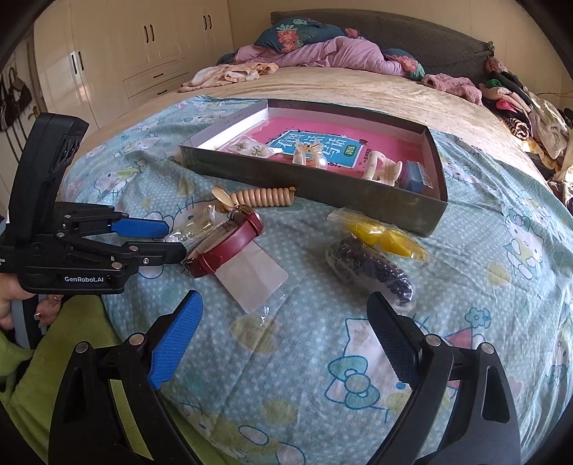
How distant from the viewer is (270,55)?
111.4 centimetres

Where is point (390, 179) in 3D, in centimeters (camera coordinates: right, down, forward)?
(9.8, -5.2, 18.3)

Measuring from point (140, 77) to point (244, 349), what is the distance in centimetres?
246.4

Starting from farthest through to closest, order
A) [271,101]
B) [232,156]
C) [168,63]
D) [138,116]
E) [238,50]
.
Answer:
[168,63] > [238,50] > [138,116] > [271,101] > [232,156]

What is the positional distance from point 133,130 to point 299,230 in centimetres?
61.1

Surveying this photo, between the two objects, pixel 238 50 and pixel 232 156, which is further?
pixel 238 50

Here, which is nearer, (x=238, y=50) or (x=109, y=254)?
(x=109, y=254)

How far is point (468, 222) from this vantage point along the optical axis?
0.577 ft

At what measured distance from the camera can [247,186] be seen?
0.745ft

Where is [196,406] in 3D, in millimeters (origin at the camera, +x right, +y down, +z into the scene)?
(-65, 126, 115)

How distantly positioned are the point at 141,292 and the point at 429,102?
0.930m

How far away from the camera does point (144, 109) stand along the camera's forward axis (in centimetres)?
77.5

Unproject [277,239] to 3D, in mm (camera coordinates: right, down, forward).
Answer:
(-7, 4, 189)

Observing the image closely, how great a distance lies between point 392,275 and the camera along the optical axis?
0.132m

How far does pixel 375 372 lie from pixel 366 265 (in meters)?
0.074

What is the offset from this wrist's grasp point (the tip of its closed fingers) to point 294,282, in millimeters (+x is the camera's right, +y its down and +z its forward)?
(6, -1, 32)

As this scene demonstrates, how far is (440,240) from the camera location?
6.68 inches

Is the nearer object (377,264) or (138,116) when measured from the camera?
(377,264)

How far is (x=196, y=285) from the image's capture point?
0.539 ft

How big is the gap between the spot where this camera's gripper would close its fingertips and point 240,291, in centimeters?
3.9

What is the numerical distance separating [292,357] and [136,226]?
17.8 cm

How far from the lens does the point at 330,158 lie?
25.8cm

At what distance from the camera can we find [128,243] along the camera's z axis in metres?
0.132

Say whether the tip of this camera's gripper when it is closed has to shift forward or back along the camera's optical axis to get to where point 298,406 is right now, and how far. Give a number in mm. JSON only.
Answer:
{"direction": "back", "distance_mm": 25}

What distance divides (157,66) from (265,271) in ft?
8.296

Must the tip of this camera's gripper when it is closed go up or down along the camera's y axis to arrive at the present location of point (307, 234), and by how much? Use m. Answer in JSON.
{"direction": "up", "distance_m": 0.037}

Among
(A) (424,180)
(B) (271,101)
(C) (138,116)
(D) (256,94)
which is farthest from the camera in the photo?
(C) (138,116)
